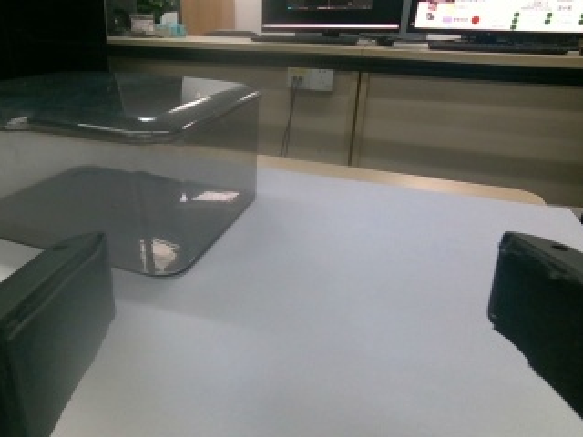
Next, the distance between the surface at (421, 182) and the surface at (480, 86). (in centimetres)

~105.9 cm

Please give distance of the box at (88, 155) from the surface at (463, 243). (in centimetres)

~28.3 cm

How far is the surface at (46, 304) to the surface at (483, 233)? (in centimetres)

~34.4 cm

